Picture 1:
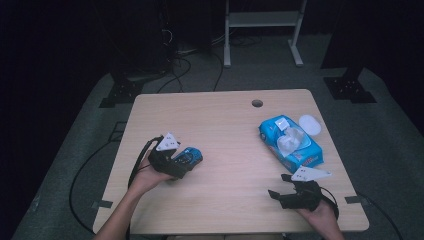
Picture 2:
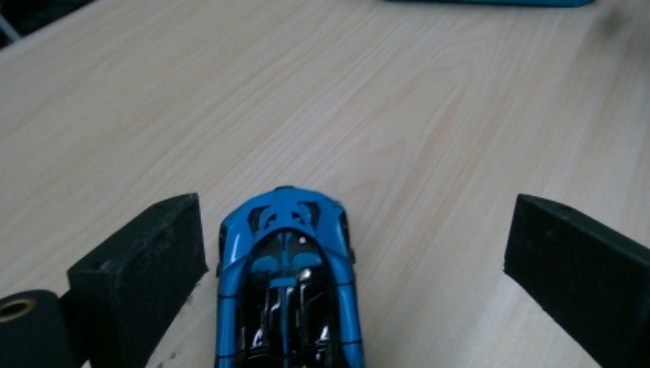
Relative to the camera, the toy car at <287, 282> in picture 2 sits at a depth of 6 inches.
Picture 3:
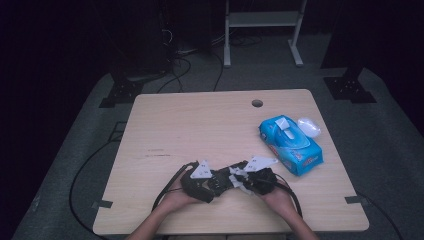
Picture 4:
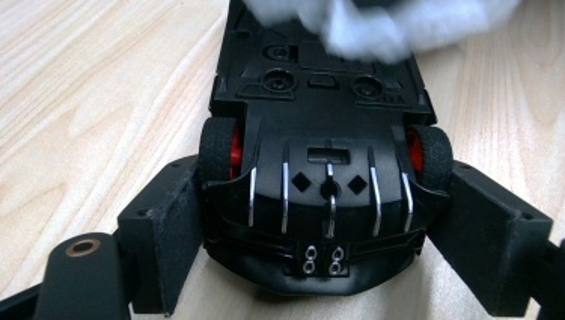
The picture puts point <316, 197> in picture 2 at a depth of 7 inches.
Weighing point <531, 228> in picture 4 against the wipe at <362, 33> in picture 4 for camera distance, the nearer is point <531, 228> in picture 4.
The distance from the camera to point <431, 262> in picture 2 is 7 inches.
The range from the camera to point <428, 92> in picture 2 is 10 inches.
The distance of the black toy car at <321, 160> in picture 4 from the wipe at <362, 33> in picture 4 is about 2 inches.
